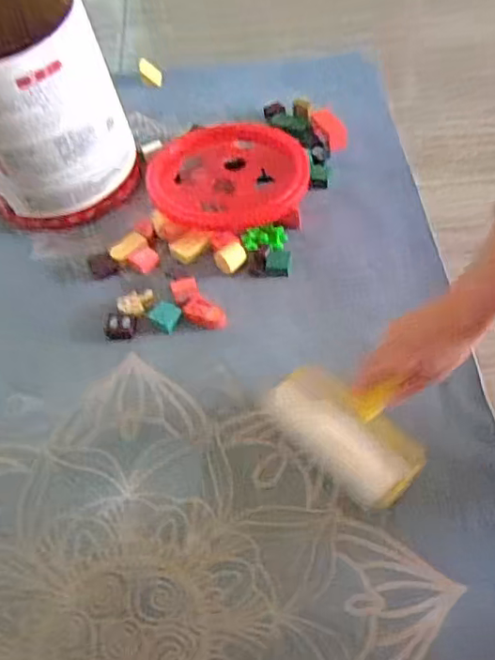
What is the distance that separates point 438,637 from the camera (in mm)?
433

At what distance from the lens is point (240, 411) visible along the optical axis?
612 mm

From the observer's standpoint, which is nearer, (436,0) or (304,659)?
(304,659)

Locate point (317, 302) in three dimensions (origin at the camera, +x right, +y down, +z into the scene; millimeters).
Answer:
(90, -26, 693)

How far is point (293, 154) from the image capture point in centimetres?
87.6

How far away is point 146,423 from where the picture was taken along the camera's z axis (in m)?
0.612

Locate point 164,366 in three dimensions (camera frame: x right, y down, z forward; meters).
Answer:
(-0.091, 0.051, 0.668)

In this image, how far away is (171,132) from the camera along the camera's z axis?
1003 millimetres

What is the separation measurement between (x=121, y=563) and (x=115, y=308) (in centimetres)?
31.7

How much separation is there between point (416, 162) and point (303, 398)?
1.579 ft

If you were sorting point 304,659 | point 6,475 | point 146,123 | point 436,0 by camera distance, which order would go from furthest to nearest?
point 436,0, point 146,123, point 6,475, point 304,659

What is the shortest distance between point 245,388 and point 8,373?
0.274 metres

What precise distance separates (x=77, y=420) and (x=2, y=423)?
91mm

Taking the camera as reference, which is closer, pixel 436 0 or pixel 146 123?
pixel 146 123

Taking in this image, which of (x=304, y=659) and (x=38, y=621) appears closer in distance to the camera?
(x=304, y=659)

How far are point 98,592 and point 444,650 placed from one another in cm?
32.8

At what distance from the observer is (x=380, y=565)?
480 mm

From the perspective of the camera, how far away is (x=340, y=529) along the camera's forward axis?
1.667 ft

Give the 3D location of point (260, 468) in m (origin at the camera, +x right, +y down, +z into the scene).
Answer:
(0.015, 0.148, 0.562)

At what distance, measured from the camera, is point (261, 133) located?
883 millimetres

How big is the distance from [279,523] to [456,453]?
0.194 m

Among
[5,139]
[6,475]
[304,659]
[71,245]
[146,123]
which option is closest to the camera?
[304,659]

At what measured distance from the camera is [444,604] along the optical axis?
44.9 centimetres
